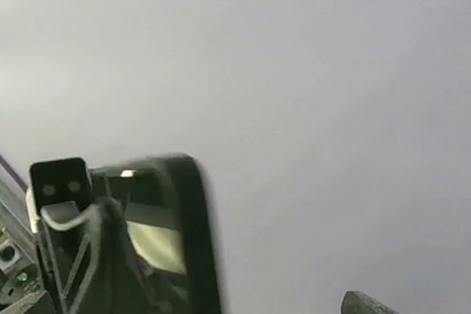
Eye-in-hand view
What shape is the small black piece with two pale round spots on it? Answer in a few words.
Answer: Roughly rectangular with rounded corners
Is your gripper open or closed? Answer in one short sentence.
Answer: My gripper looks open, with its tips apart at the bottom edge of the view.
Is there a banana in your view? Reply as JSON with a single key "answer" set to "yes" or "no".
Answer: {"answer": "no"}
